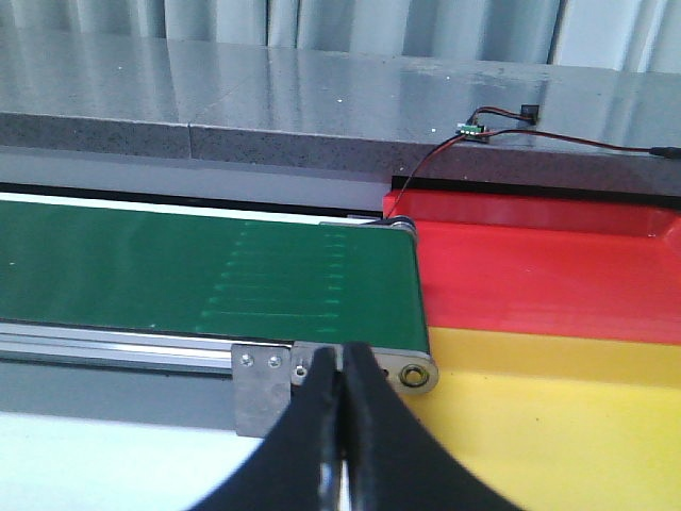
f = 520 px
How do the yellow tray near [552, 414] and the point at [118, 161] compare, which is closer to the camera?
the yellow tray near [552, 414]
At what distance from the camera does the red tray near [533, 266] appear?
51.1 cm
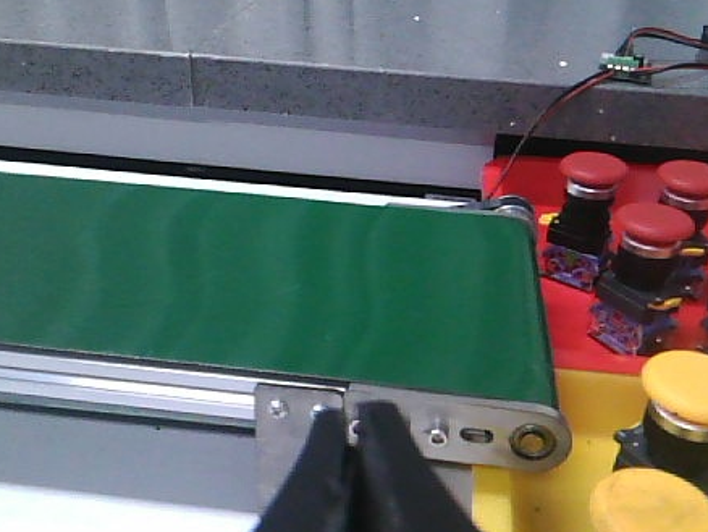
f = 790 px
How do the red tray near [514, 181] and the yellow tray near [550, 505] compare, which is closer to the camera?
the yellow tray
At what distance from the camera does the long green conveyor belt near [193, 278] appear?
35.0 cm
